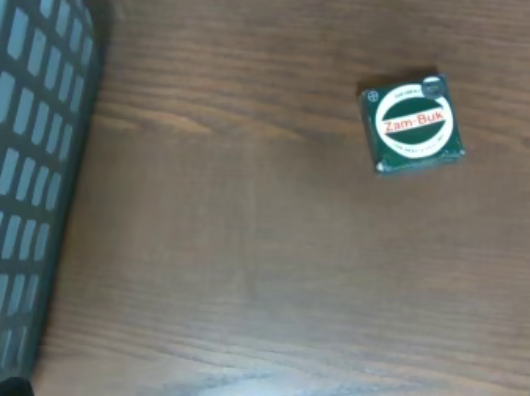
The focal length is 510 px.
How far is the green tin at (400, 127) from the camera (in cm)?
36.8
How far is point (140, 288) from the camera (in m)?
0.399
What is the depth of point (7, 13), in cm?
26.2
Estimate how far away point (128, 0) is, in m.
0.430
